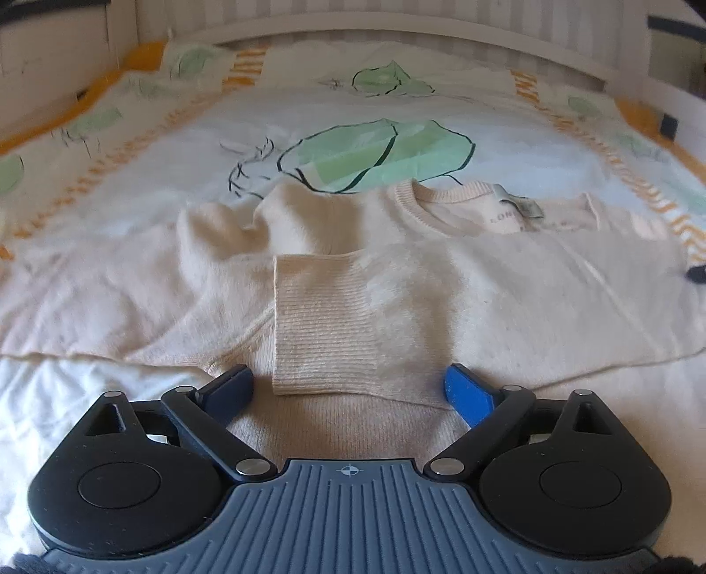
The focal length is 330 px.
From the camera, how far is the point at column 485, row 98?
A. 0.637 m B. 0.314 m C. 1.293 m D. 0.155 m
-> A.
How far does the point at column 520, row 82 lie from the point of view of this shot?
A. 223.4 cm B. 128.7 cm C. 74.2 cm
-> C.
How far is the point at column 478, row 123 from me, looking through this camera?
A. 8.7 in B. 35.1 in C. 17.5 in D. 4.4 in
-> C.
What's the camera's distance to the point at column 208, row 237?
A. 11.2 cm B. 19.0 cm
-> B.
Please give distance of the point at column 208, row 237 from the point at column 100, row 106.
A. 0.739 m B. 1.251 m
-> A.
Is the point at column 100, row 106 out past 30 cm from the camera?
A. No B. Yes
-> B.
